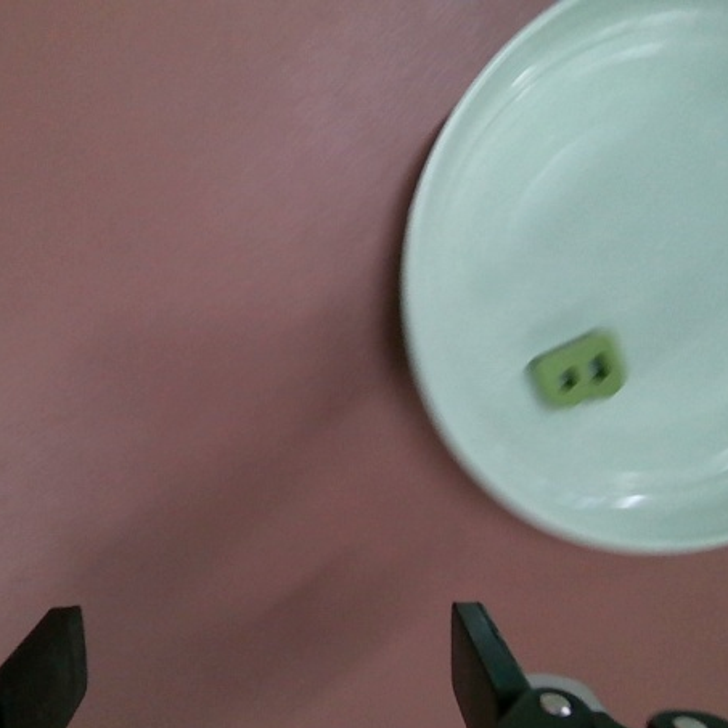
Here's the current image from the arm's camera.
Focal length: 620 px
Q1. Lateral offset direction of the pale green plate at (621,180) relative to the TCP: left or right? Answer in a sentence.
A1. For the pale green plate, it's right.

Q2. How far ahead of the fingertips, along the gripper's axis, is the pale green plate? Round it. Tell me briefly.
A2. About 0.08 m.

